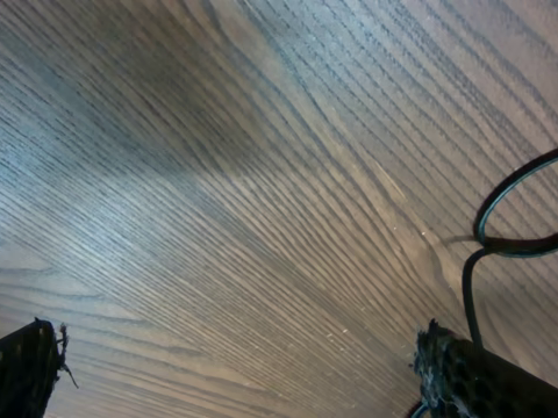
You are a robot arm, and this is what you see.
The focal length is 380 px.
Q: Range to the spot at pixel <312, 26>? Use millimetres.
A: 158 mm
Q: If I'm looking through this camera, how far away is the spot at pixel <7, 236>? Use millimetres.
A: 180 mm
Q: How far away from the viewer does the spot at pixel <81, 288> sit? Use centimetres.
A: 20.6 cm
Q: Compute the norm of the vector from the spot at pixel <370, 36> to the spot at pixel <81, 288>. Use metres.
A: 0.197 m
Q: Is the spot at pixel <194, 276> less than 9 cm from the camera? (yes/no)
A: No
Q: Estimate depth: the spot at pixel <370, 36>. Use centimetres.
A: 16.5 cm
